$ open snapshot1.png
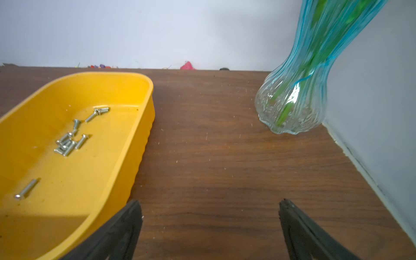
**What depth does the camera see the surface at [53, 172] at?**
0.205 meters.

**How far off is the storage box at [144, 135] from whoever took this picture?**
0.217 meters.

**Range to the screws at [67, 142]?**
0.234 meters.

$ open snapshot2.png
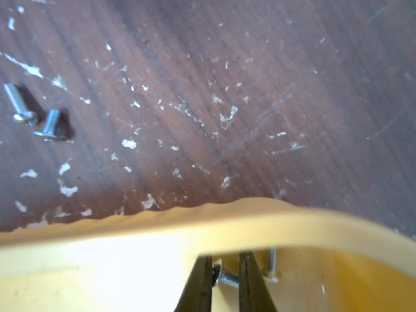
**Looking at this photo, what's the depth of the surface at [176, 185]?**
0.103 meters.

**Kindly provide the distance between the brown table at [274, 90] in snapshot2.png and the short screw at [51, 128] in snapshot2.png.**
0.115 meters.

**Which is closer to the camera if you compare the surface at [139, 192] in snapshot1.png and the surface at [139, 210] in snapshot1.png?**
The surface at [139, 210] in snapshot1.png.

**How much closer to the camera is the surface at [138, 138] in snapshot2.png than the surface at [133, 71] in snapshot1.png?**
0.304 meters.

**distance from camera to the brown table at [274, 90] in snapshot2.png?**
0.096 meters.

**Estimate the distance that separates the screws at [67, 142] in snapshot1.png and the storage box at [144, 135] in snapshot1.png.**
0.134 meters.

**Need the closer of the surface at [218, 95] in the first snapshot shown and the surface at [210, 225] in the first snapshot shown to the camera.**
The surface at [210, 225] in the first snapshot shown.

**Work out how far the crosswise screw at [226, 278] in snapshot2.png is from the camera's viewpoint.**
0.097 meters.

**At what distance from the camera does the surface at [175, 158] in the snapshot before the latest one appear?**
0.227 meters.

